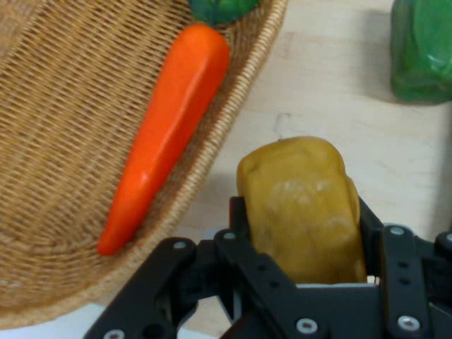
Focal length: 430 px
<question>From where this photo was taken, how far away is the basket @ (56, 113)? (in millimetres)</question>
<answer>~342 mm</answer>
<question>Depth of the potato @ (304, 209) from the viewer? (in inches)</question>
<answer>~6.5 in</answer>
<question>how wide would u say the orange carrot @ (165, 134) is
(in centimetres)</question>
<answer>~3.4 cm</answer>
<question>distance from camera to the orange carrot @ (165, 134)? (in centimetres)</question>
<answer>~29.4 cm</answer>
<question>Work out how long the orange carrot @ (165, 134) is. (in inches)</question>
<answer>~6.5 in</answer>
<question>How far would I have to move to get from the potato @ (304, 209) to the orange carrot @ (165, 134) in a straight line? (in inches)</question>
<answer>~6.0 in</answer>
